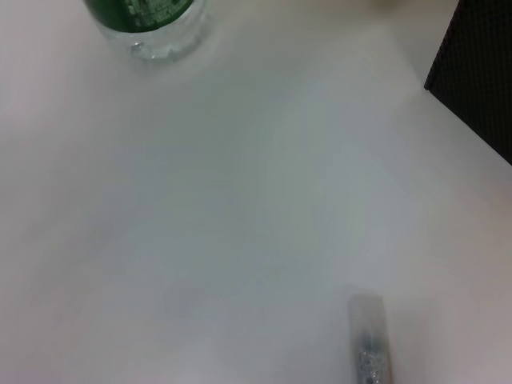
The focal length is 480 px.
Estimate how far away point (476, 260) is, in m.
0.21
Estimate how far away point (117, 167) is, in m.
0.24
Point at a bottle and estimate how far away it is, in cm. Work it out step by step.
Position in the image: (150, 30)
Endpoints: (100, 30), (206, 30)
Size in the image = 206 - 100 = 106 px
Real size ~ 5.3 cm
Distance from the camera = focal length * real size / size in the image = 480 * 5.3 / 106 = 24.0 cm
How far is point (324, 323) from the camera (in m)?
0.21
